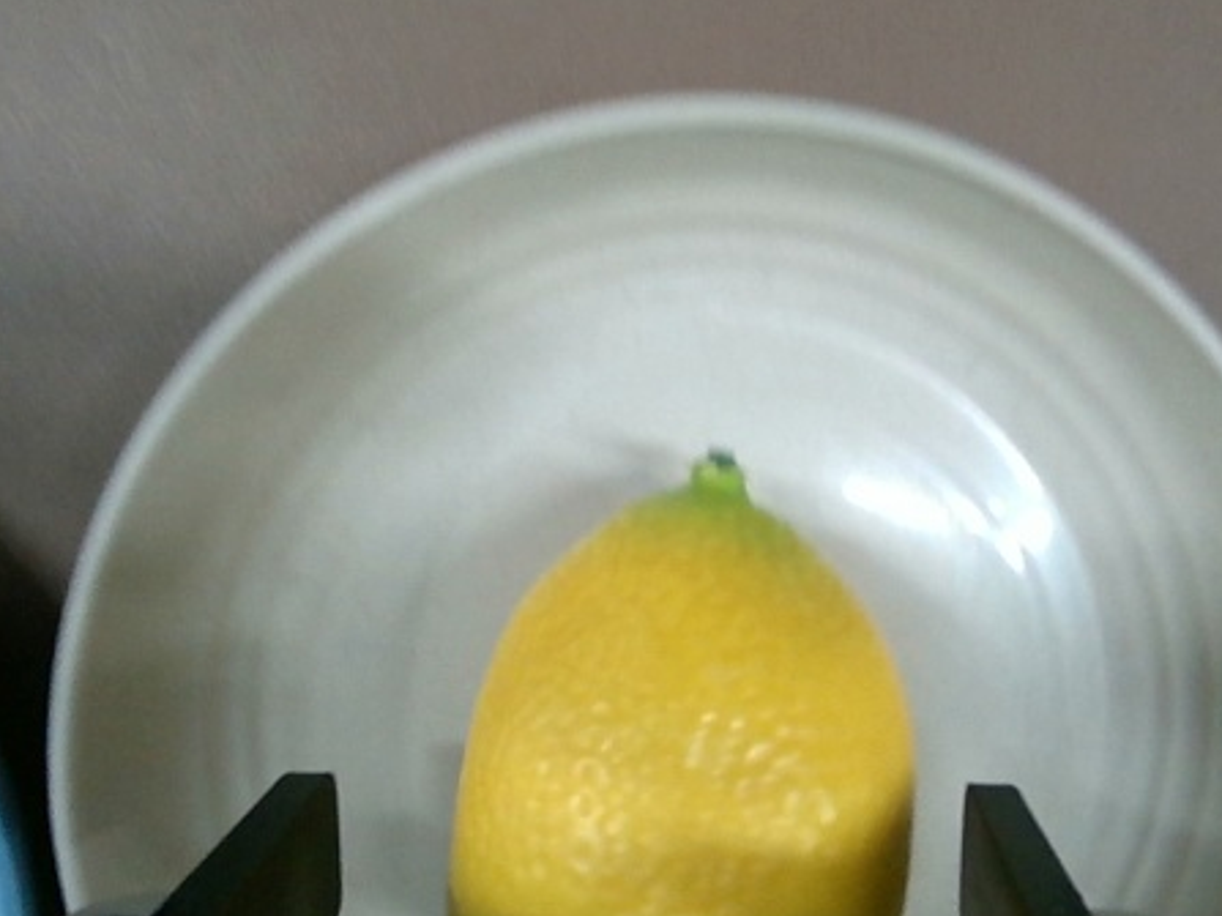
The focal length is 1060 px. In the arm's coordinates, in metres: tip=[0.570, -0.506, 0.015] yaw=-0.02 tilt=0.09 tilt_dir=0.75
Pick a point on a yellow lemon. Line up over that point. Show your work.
Yellow lemon: pixel (687, 780)
Spot straight below the gripper: (652, 833)
Error right in the image ≈ 0.005 m
Error up in the image ≈ 0.022 m
Image right, in the arm's axes = (cos(yaw), sin(yaw)) = (cos(-0.02), sin(-0.02)) = (1.000, -0.020)
Image up, in the arm's axes = (-sin(yaw), cos(yaw)) = (0.020, 1.000)
Move = error right × image right + error up × image up = 0.005 × (1.000, -0.020) + 0.022 × (0.020, 1.000) = (0.005, 0.022) m
Goal = tip + move = (0.570, -0.506) + (0.005, 0.022) = (0.575, -0.484) m
Length of the move = √(0.005² + 0.022²) = 0.023 m
Already lined up (within 0.02 m)? 0.023 ≥ 0.02, so no
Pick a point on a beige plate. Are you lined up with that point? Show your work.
Beige plate: pixel (1067, 452)
Spot straight below the gripper: (652, 833)
Error right in the image ≈ 0.068 m
Error up in the image ≈ 0.058 m
Image right, in the arm's axes = (cos(yaw), sin(yaw)) = (cos(-0.02), sin(-0.02)) = (1.000, -0.020)
Image up, in the arm's axes = (-sin(yaw), cos(yaw)) = (0.020, 1.000)
Move = error right × image right + error up × image up = 0.068 × (1.000, -0.020) + 0.058 × (0.020, 1.000) = (0.069, 0.057) m
Goal = tip + move = (0.570, -0.506) + (0.069, 0.057) = (0.639, -0.449) m
Length of the move = √(0.069² + 0.057²) = 0.089 m
Lined up (within 0.02 m)? 0.089 ≥ 0.02, so no
